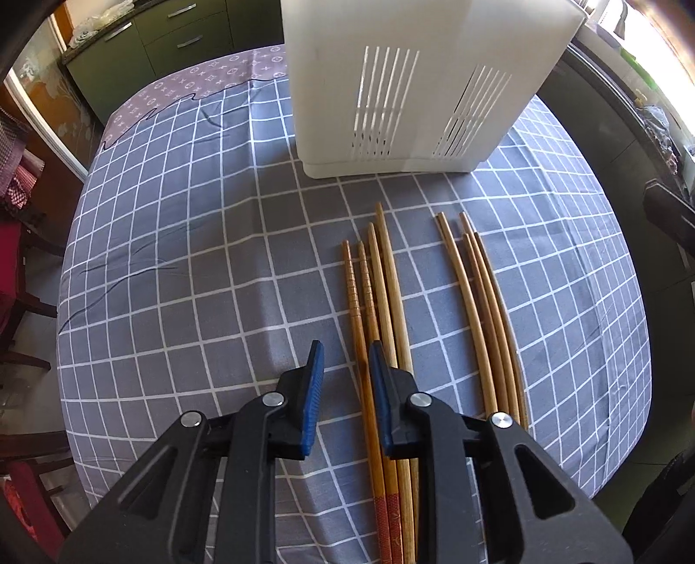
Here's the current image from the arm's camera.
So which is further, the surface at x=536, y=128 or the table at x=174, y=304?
surface at x=536, y=128

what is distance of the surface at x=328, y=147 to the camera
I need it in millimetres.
136

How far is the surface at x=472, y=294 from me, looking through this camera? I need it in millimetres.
150

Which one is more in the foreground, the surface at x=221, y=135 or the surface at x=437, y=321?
surface at x=437, y=321

